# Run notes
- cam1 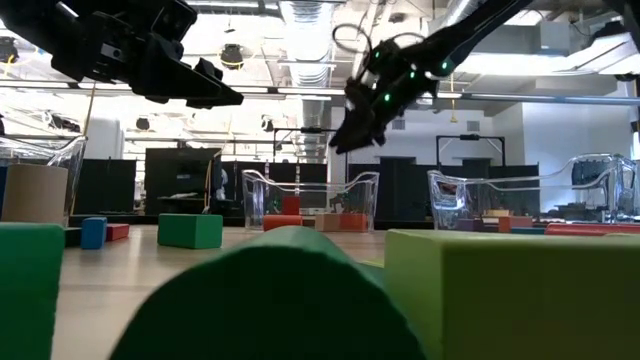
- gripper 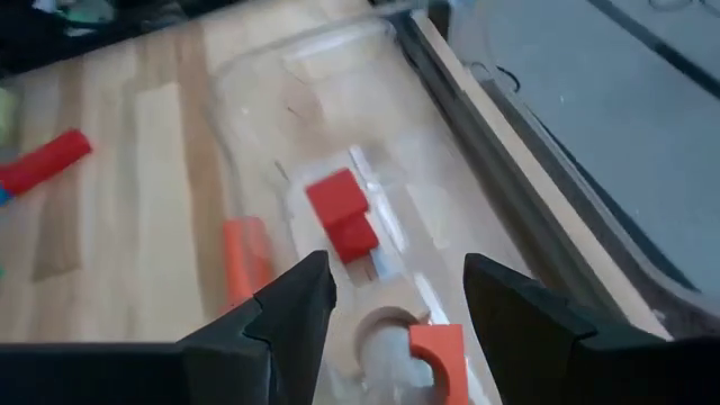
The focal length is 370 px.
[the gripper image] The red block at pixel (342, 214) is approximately 2.9 centimetres in width.
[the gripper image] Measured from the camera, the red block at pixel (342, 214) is 20.7 centimetres away.
